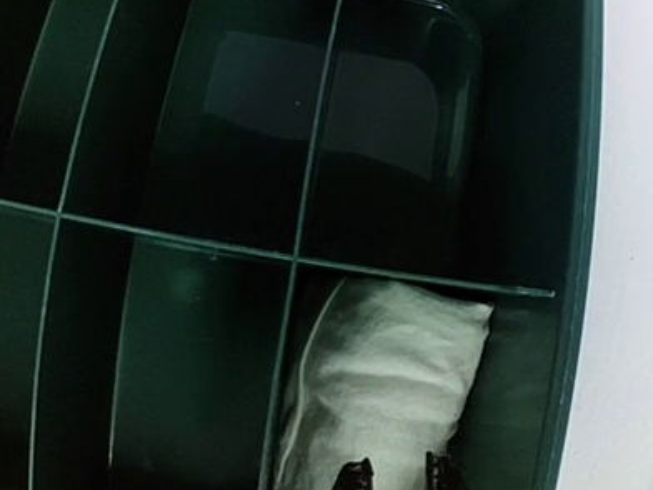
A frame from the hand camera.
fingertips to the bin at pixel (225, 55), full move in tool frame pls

Left by 6.2 centimeters, then up by 4.5 centimeters, then forward by 14.2 centimeters.

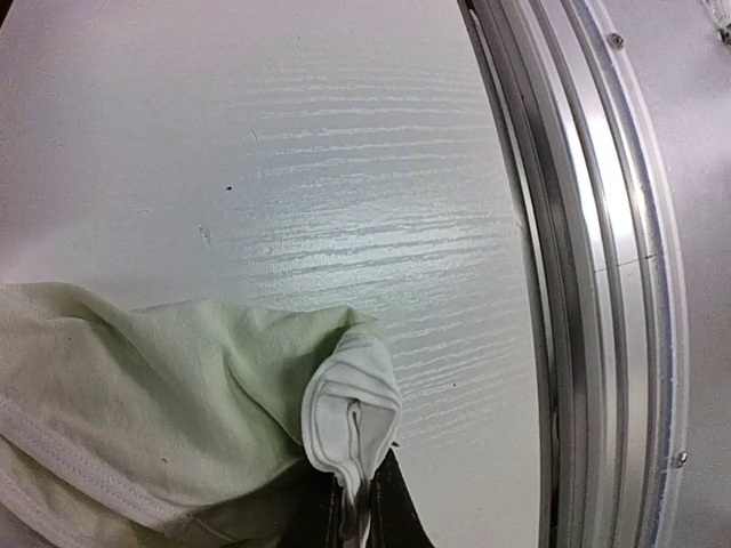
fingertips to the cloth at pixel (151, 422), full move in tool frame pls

Left by 4.9 centimeters, then up by 1.9 centimeters, then back by 0.5 centimeters.

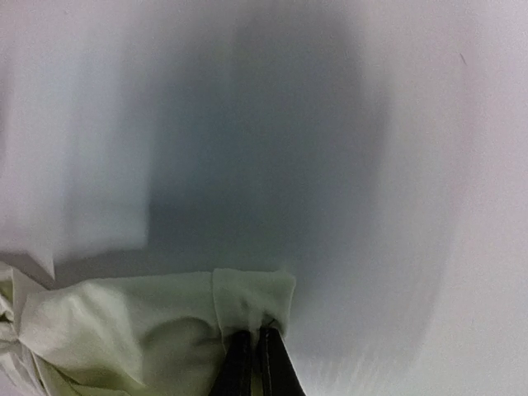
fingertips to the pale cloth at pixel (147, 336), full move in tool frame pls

Left by 4.0 centimeters, then up by 0.3 centimeters, then back by 0.1 centimeters.

